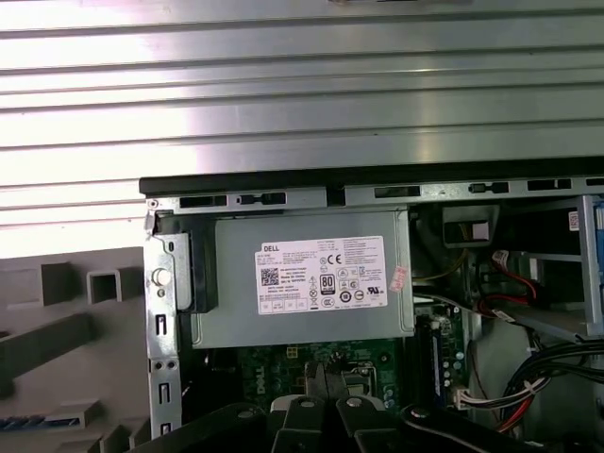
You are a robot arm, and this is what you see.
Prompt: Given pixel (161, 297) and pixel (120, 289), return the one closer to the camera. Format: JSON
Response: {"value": "pixel (161, 297)"}

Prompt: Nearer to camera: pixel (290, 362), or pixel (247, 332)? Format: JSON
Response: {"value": "pixel (247, 332)"}

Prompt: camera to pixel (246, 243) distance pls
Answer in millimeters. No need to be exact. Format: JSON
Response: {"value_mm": 222}

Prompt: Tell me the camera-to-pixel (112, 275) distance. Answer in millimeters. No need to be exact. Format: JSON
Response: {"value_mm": 355}

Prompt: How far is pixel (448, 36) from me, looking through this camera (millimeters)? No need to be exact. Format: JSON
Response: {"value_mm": 393}

